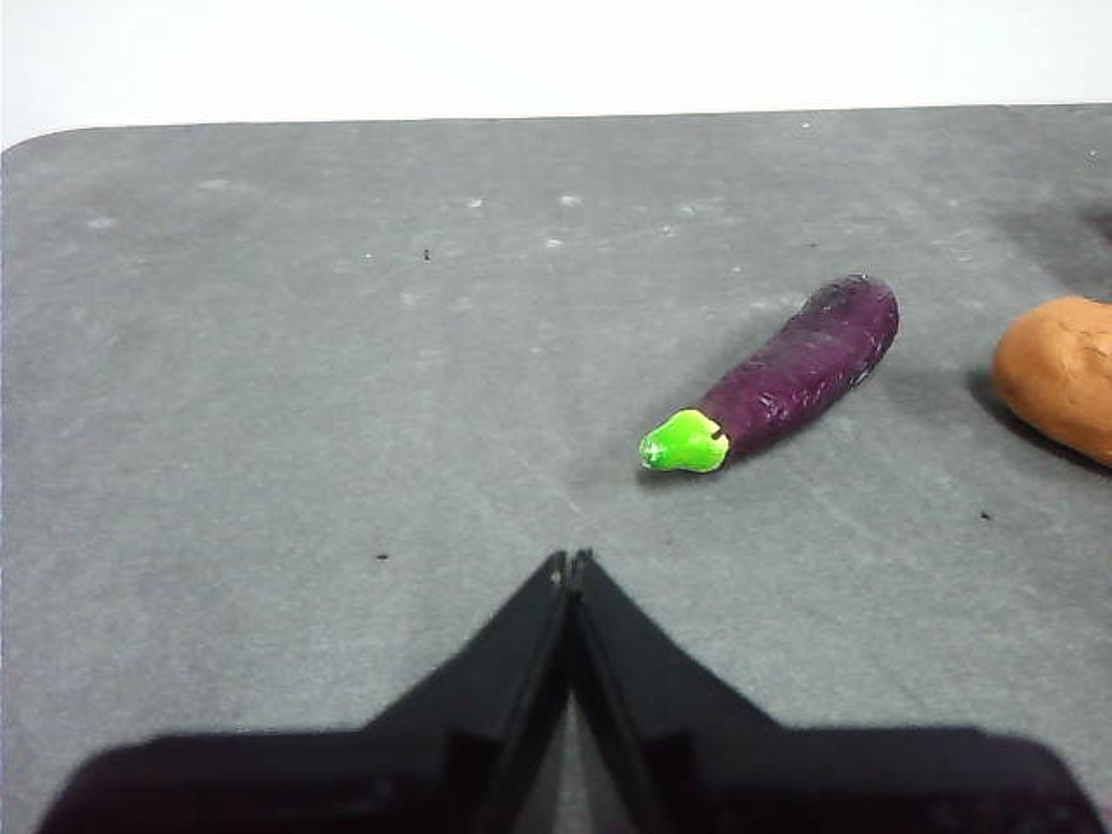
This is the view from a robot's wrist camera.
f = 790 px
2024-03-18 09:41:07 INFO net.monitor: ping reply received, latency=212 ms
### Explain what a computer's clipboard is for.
It temporarily holds copied or cut data so that it can be pasted elsewhere.

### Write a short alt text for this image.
A robot gripper facing a toy-like eggplant on a grey tabletop.

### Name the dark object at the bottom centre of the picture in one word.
Gripper

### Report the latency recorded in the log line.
212 ms

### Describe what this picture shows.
A purple eggplant with a bright green cap lies on a grey surface in front of a dark gripper, with a rounded orange-brown object partly visible at the right edge.

### How wide does the eggplant at (791, 372) measure (cm)? Number only.
3.5

